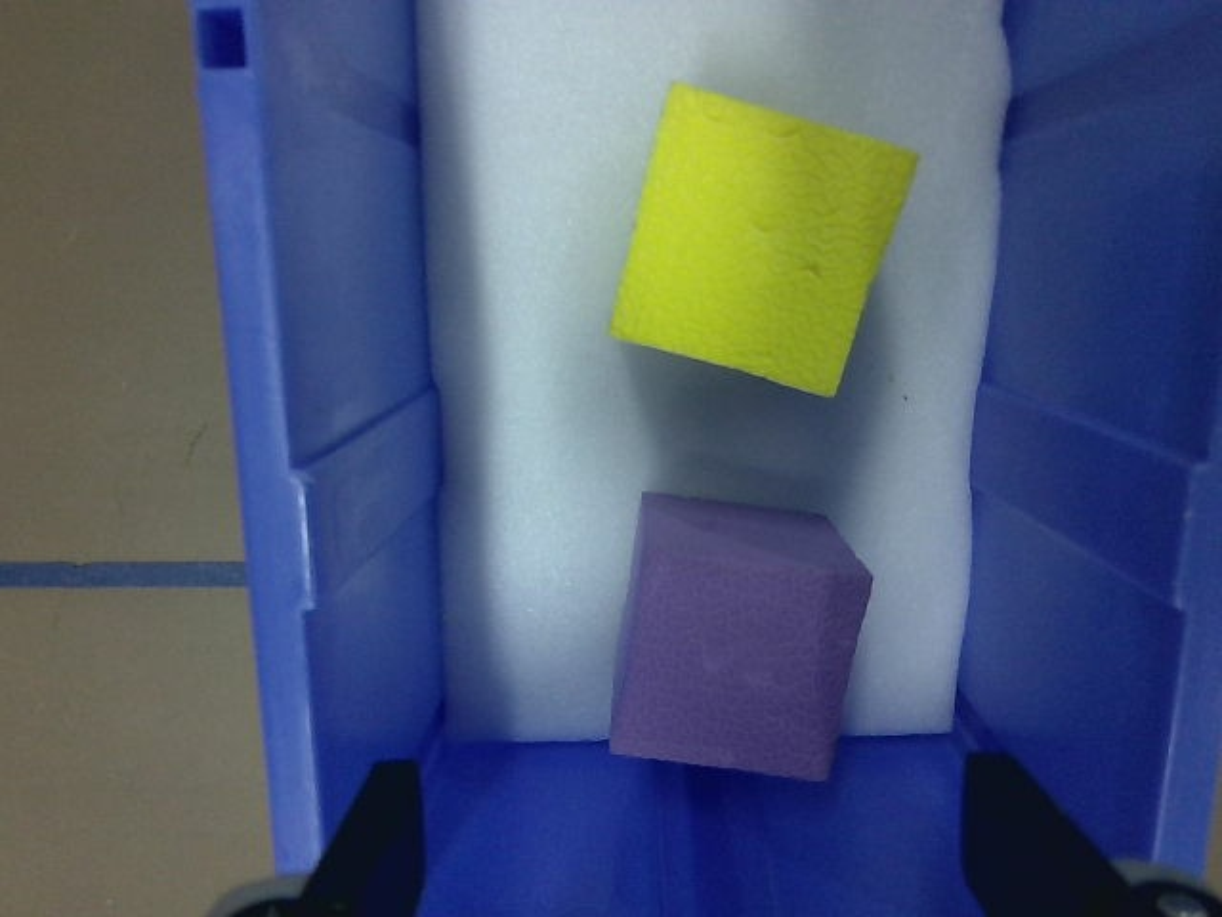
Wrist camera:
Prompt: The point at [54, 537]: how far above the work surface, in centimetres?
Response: It's 0.0 cm up.

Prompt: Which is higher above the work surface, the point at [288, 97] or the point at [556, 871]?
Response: The point at [288, 97] is higher.

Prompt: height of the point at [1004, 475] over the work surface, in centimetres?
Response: Its height is 5.0 cm.

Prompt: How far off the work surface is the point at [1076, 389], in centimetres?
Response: It's 8.1 cm up.

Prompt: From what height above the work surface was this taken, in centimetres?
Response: It's 30.5 cm up.

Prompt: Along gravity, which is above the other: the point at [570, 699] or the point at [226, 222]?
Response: It's the point at [226, 222].

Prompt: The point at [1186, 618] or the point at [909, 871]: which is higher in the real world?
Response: It's the point at [1186, 618].

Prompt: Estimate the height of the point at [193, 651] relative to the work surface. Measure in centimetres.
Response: Its height is 0.0 cm.

